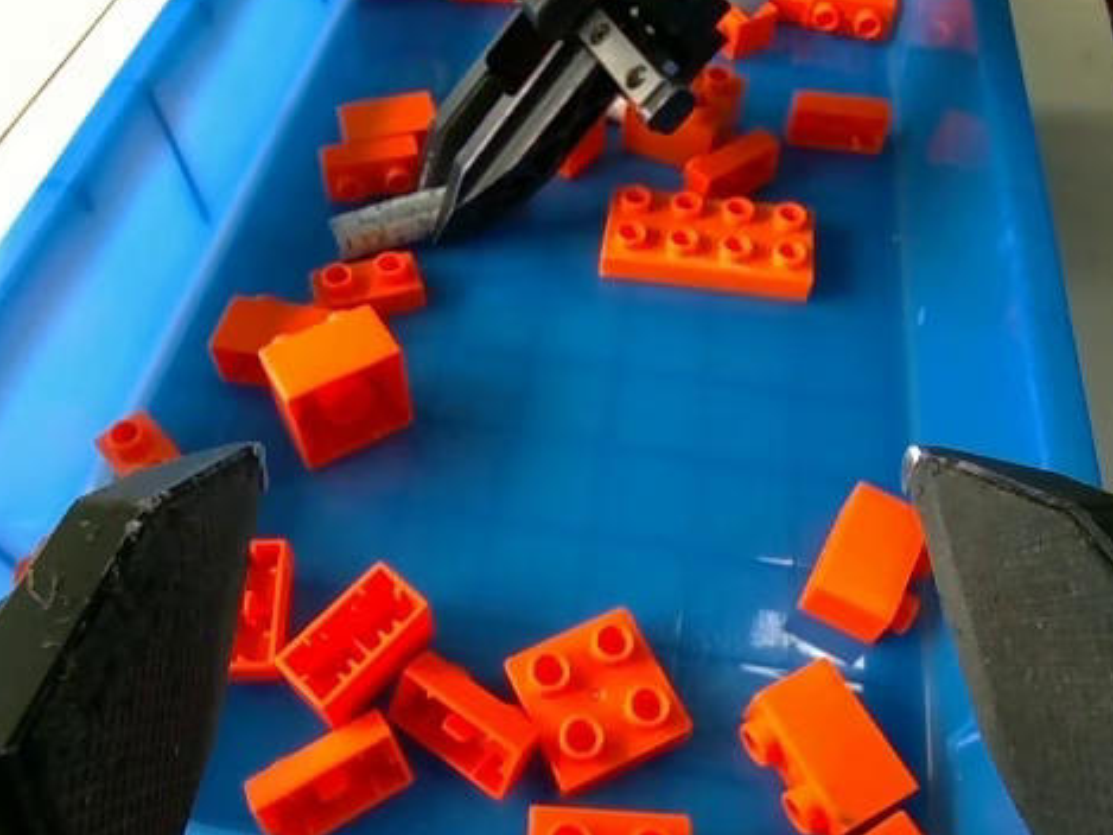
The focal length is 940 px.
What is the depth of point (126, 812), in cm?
6.6
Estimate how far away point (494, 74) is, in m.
0.259
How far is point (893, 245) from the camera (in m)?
0.267
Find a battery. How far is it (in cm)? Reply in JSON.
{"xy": [385, 214], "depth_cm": 26.0}
